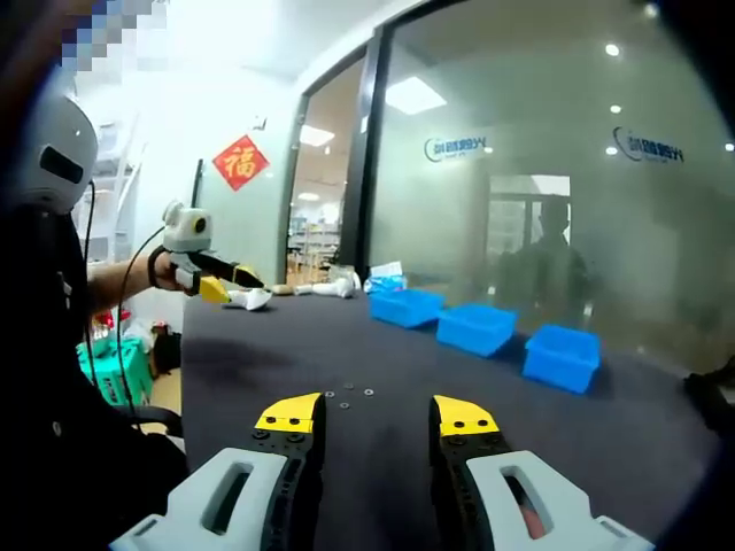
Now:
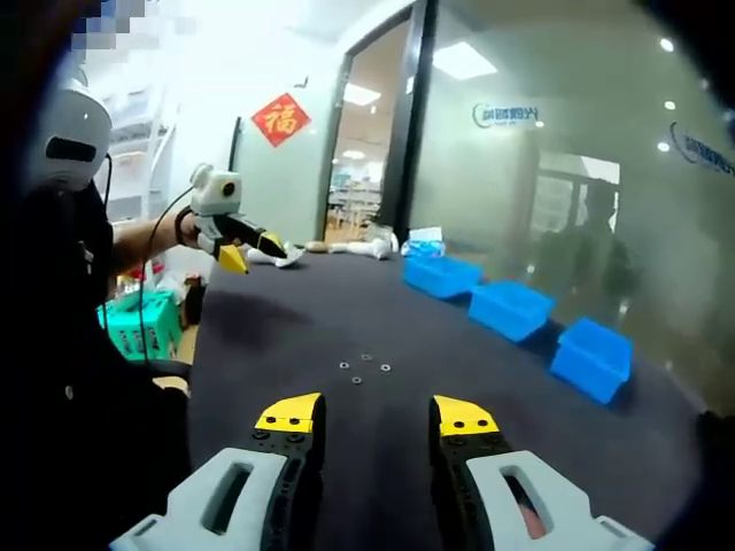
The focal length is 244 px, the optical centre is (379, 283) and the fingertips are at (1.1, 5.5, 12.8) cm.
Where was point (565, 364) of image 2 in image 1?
[536, 365]
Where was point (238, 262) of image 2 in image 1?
[220, 291]
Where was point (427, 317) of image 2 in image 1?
[399, 346]
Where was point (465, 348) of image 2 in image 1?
[439, 368]
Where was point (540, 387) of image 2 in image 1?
[516, 391]
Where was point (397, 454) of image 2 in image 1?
[391, 464]
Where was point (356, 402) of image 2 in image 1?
[346, 425]
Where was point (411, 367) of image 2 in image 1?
[393, 390]
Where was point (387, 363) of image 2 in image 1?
[369, 387]
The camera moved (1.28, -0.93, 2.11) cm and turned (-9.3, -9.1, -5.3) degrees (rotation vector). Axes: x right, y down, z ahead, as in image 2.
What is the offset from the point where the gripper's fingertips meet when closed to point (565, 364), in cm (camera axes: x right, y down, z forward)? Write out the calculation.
Match in image 1: (536, 365)
Lens distortion: too large to triangulate
Depth ≈ 23.9 cm
Right of the camera ≈ 24.6 cm
Down from the camera ≈ 10.7 cm
Offset = (right, down, depth) - fingertips = (24.6, 10.7, 23.9) - (1.1, 5.5, 12.8) = (23.5, 5.2, 11.1) cm
Would the fingertips close on that exact spot? no
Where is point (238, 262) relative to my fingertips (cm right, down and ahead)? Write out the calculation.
Match in image 1: (220, 291)
Lens distortion: too large to triangulate
Depth ≈ 25.5 cm
Right of the camera ≈ -16.8 cm
Down from the camera ≈ -2.5 cm
Offset = (right, down, depth) - fingertips = (-16.8, -2.5, 25.5) - (1.1, 5.5, 12.8) = (-17.9, -8.0, 12.7) cm
Would the fingertips close on that exact spot? no
